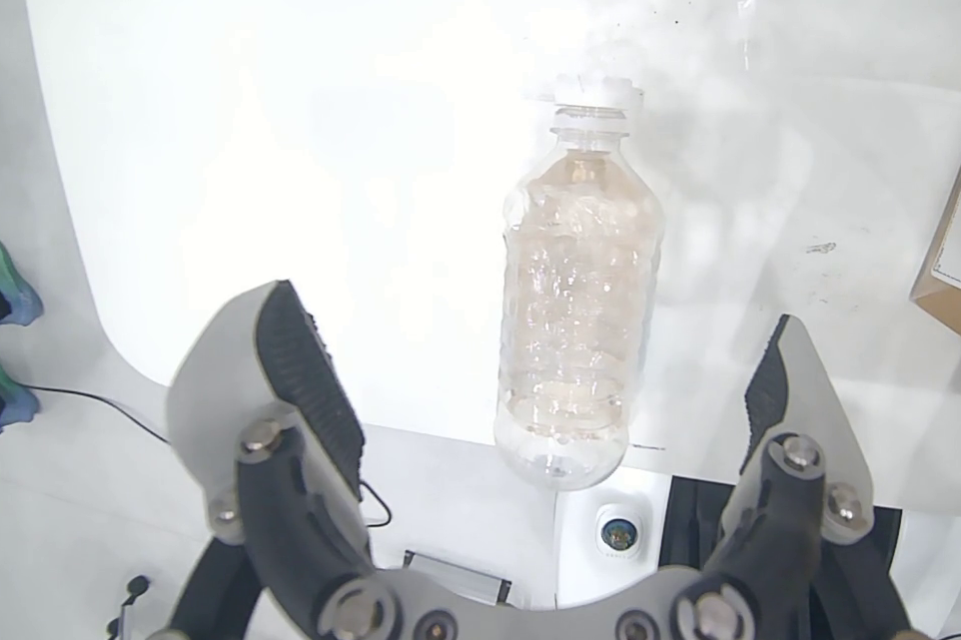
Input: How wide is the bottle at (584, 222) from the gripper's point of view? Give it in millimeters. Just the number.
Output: 62
